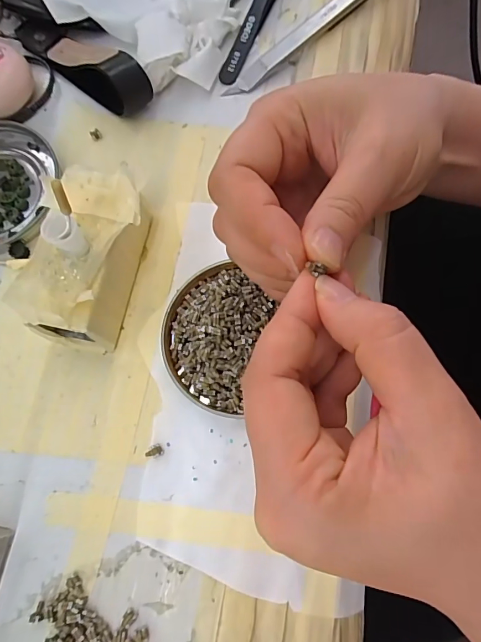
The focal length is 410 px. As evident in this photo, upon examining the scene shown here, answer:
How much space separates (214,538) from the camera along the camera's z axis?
18.1 cm

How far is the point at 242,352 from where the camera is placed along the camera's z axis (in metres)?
0.198

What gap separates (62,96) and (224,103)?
0.098m

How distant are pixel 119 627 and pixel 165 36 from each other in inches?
11.92

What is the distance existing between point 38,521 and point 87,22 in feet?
0.925

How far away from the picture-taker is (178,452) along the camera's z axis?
0.645 feet

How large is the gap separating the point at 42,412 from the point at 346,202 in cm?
17.4

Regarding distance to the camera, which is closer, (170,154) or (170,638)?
(170,638)

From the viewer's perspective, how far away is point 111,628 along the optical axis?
17.5cm

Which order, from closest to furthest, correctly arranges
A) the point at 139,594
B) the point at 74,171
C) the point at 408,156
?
the point at 408,156 → the point at 139,594 → the point at 74,171

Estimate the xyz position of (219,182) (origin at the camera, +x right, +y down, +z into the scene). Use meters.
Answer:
(-0.006, -0.048, 0.150)

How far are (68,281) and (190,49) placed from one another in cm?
15.9

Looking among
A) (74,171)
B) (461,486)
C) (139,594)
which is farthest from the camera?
(74,171)

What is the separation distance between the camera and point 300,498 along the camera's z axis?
10.3cm

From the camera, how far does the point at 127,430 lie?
0.666 ft

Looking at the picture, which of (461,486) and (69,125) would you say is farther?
(69,125)

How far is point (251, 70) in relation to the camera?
0.839 feet

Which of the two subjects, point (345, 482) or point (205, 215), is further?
point (205, 215)

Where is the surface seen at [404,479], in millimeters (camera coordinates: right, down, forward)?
(45, 43, 104)

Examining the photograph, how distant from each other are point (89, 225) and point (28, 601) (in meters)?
0.171

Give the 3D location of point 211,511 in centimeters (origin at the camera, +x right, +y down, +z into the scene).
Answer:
(-1.2, 8.8, 18.5)

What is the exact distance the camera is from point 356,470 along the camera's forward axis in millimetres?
107

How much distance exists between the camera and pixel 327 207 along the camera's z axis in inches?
5.75
